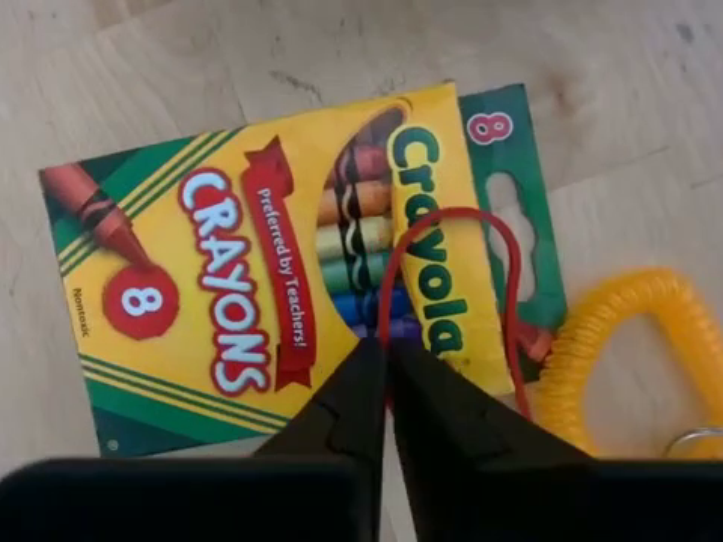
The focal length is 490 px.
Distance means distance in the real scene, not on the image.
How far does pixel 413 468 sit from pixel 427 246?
0.166 ft

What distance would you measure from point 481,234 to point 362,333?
0.119ft

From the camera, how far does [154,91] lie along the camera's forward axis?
11.5 cm

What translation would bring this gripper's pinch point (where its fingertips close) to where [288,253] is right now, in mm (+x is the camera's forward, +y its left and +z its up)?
(5, 22, 23)

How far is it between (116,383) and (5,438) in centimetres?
3.4

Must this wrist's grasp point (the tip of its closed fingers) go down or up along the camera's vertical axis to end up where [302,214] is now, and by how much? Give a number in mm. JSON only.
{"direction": "up", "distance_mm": 32}

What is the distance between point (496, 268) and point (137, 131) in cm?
9.2

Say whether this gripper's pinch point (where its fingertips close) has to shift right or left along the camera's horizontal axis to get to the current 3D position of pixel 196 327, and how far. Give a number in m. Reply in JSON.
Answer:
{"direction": "left", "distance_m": 0.045}

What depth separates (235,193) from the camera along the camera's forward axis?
114 millimetres

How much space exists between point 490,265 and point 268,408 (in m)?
0.063

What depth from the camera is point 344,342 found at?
0.379 feet

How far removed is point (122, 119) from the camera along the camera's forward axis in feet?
0.377

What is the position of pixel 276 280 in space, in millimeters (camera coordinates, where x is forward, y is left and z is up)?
(115, 20, -2)

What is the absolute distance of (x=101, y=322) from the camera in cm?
11.6

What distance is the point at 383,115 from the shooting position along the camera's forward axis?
113 millimetres

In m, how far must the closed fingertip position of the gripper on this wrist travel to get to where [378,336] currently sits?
0.005

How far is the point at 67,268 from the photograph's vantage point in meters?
0.116

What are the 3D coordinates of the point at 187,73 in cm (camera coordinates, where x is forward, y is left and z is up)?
(11.5, 4.2, 4.8)

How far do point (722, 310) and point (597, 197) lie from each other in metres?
0.040

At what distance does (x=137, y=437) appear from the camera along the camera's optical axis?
0.118 m

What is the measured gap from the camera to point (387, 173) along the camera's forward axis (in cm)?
11.4

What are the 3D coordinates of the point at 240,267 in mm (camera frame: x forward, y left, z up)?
(115, 29, 1)
